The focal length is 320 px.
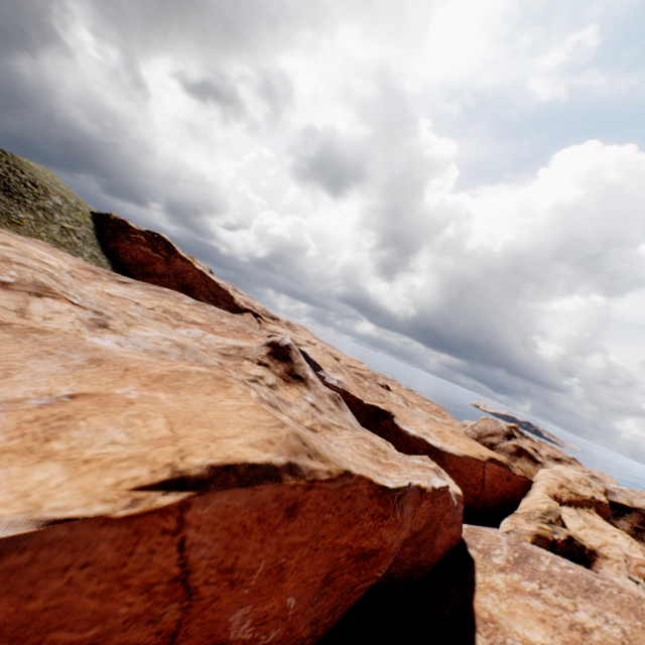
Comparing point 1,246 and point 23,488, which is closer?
point 23,488

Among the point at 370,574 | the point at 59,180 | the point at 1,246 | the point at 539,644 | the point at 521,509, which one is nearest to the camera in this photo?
the point at 370,574

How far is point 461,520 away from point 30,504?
21128 millimetres

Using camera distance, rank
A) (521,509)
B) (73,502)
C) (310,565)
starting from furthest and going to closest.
1. (521,509)
2. (310,565)
3. (73,502)

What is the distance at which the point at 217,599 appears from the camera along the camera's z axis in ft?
20.9

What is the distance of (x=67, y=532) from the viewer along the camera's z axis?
453 centimetres

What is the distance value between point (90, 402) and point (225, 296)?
46218 millimetres

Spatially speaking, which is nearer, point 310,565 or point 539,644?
point 310,565

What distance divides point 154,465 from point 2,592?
90.9 inches

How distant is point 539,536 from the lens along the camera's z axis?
23953 mm

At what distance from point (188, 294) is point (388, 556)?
44.1 metres

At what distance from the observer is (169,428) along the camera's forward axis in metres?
7.64

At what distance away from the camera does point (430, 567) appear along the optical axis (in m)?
18.0

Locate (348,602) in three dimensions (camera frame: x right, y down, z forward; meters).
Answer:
(0.96, 10.49, 12.09)

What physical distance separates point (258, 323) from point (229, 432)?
4850cm

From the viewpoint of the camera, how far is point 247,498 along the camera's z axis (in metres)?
6.43

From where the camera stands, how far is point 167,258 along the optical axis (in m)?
47.5

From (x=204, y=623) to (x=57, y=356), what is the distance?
8597mm

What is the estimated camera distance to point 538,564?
17828mm

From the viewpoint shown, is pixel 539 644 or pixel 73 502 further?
pixel 539 644

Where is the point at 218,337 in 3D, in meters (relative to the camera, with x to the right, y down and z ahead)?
(-8.99, 1.26, 27.80)

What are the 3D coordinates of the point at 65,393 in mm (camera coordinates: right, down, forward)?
(-6172, 1703, 7730)

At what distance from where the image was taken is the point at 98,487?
5.34 meters
